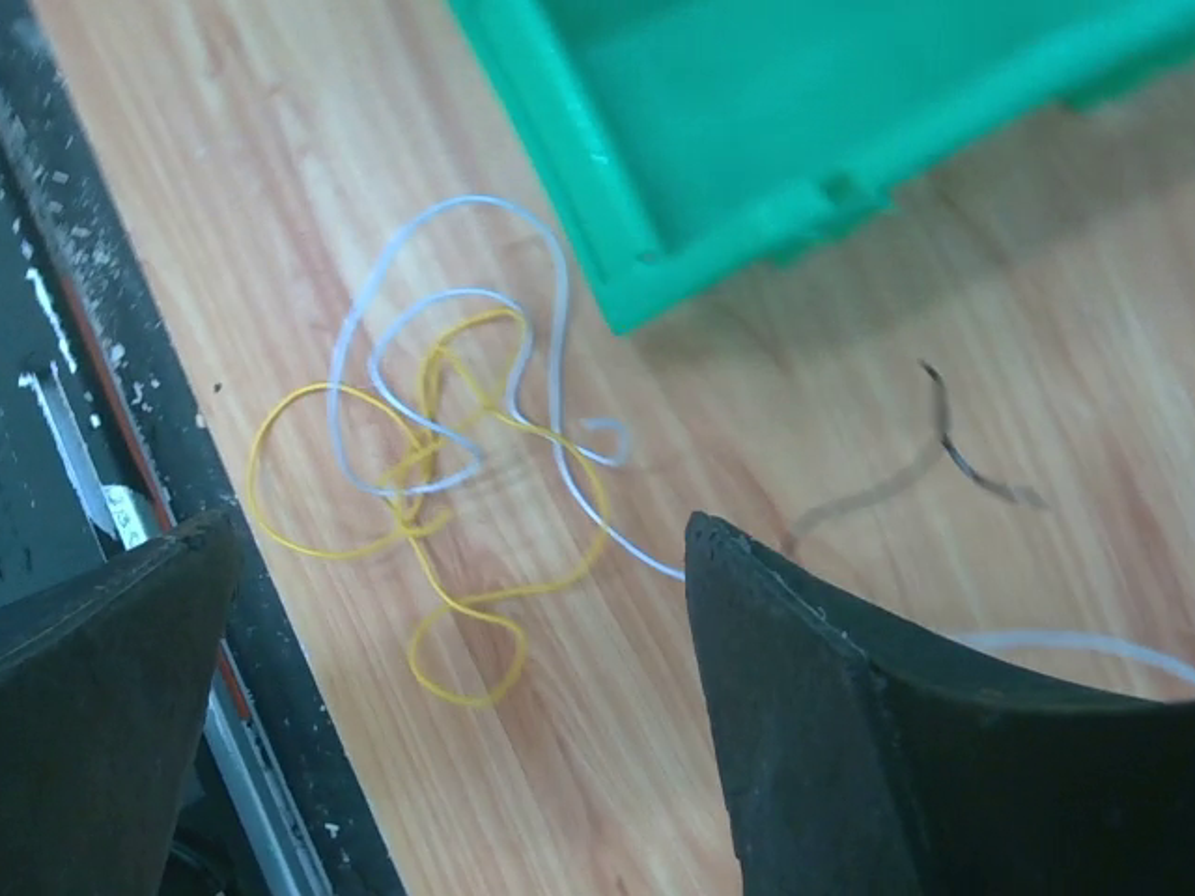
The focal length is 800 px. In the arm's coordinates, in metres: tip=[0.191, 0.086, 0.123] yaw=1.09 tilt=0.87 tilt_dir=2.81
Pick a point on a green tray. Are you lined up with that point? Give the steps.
Green tray: pixel (731, 120)
Spot straight below the gripper: (529, 490)
Error right in the picture ≈ 0.063 m
Error up in the picture ≈ 0.114 m
Picture right, in the arm's axes = (cos(yaw), sin(yaw)) = (cos(1.09), sin(1.09)) = (0.462, 0.887)
Picture up, in the arm's axes = (-sin(yaw), cos(yaw)) = (-0.887, 0.462)
Move = error right × picture right + error up × picture up = 0.063 × (0.462, 0.887) + 0.114 × (-0.887, 0.462) = (-0.072, 0.109) m
Goal = tip + move = (0.191, 0.086) + (-0.072, 0.109) = (0.119, 0.195) m
Length of the move = √((-0.072)² + 0.109²) = 0.131 m
Lined up (within 0.02 m)? 0.131 ≥ 0.02, so no
